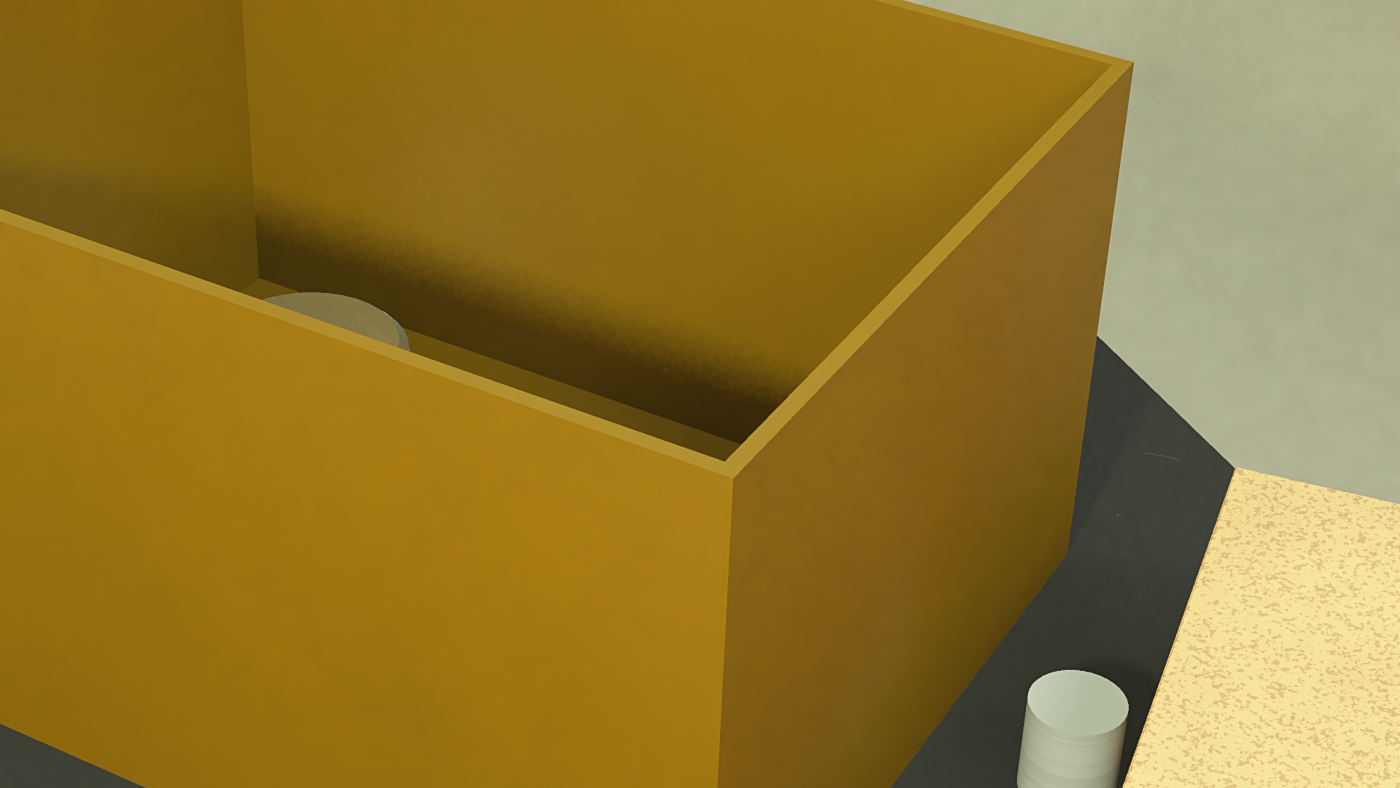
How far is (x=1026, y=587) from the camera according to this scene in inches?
42.61

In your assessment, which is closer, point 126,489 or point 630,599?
point 630,599

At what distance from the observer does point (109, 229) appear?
1156 mm

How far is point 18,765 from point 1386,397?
83.10 inches

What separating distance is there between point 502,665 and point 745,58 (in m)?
0.310

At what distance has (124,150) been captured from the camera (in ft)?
3.768

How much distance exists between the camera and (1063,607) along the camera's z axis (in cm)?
109.2

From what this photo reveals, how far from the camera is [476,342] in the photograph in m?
1.219

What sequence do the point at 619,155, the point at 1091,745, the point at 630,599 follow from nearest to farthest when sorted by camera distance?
the point at 630,599, the point at 1091,745, the point at 619,155

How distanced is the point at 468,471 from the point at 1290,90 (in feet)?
9.043

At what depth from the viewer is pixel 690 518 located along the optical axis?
794 millimetres

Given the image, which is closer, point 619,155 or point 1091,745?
point 1091,745

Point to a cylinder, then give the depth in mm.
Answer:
(1072,732), 971 mm

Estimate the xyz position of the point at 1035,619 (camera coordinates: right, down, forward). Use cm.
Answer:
(13.0, 8.7, 108.5)

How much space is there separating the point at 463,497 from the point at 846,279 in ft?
1.002

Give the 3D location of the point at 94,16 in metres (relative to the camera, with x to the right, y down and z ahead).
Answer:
(-0.239, -0.149, 1.105)

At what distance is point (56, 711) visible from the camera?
39.07 inches

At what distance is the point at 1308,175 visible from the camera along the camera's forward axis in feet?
10.700
